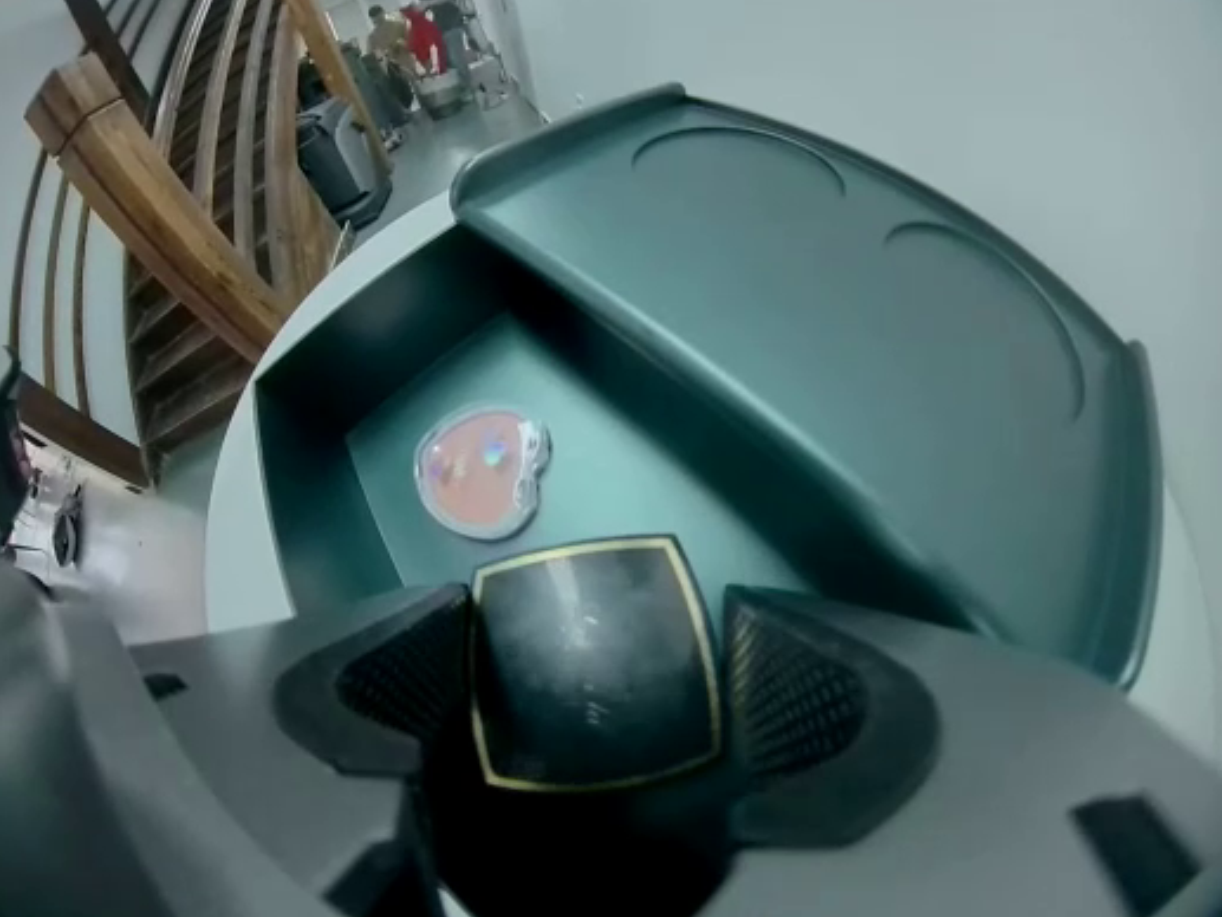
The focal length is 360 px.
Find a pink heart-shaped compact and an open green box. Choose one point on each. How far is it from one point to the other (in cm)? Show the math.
Pink heart-shaped compact: at (473, 471), depth ≈ 13.0 cm
Open green box: at (299, 450), depth ≈ 11.7 cm
Difference across the image ≈ 7.1 cm
Depth difference = 13.0 - 11.7 = 1.3 cm
Straight-line distance = √(difference across the image² + depth difference²) = √(7.1² + 1.3²) = 7.2 cm
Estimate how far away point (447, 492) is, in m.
0.129
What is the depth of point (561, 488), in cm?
12.9
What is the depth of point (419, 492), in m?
0.137
